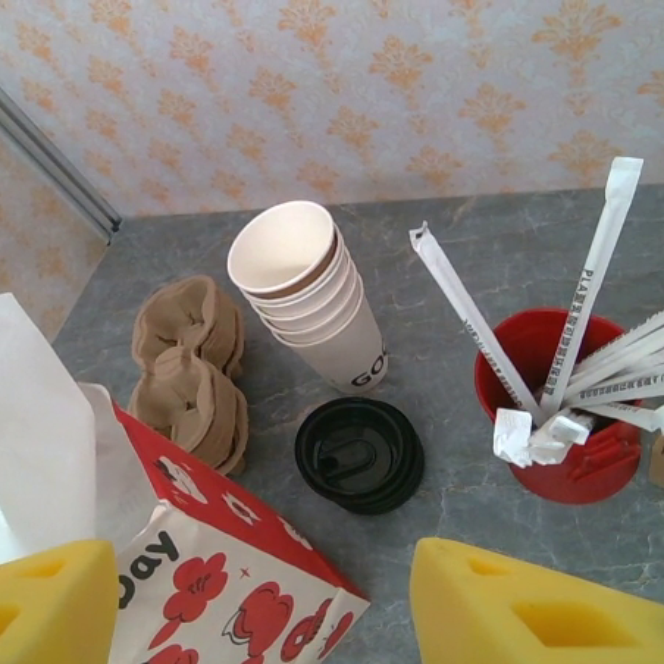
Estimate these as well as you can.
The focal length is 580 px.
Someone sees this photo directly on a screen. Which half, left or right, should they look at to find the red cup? right
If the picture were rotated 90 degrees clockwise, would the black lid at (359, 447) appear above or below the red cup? above
